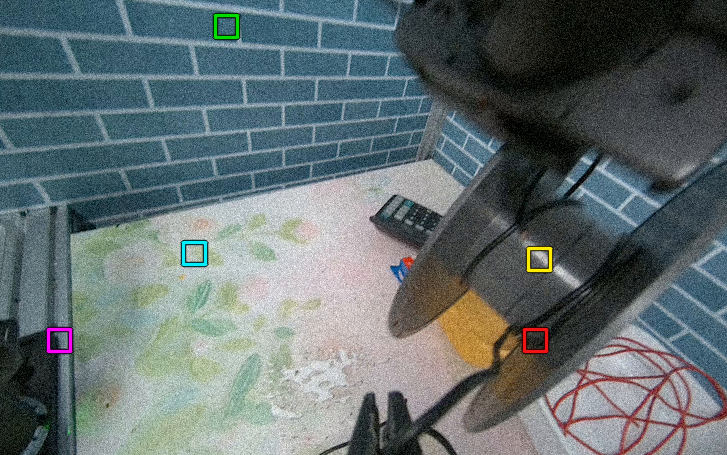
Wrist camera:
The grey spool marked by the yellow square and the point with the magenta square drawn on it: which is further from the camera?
point with the magenta square drawn on it
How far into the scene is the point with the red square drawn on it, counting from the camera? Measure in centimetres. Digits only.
15.4
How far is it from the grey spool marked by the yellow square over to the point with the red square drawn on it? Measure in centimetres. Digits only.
4.4
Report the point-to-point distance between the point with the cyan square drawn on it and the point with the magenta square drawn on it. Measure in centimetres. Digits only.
15.6
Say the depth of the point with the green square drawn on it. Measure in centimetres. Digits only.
42.2
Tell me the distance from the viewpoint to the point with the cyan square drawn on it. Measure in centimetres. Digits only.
43.1
